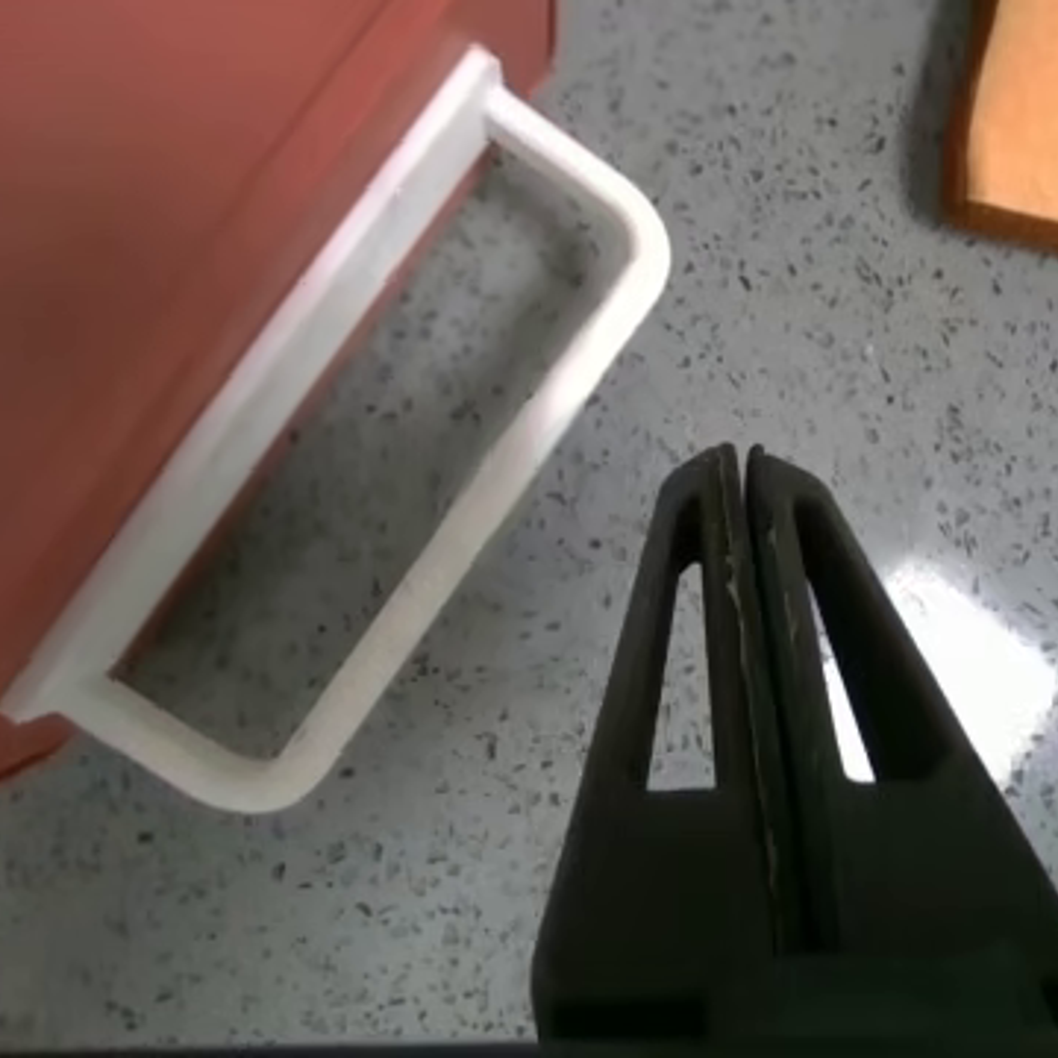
Q1. how big is the handle lengthwise
Use meters. Reply in plain English.
A1. I'd guess 0.15 m.

Q2. Tell me if the handle is wider than 0.03 m.
A2. yes

Q3. What's the z-distance of the handle from the camera? Use meters. Reply in plain English.
A3. Approximately 0.18 m.

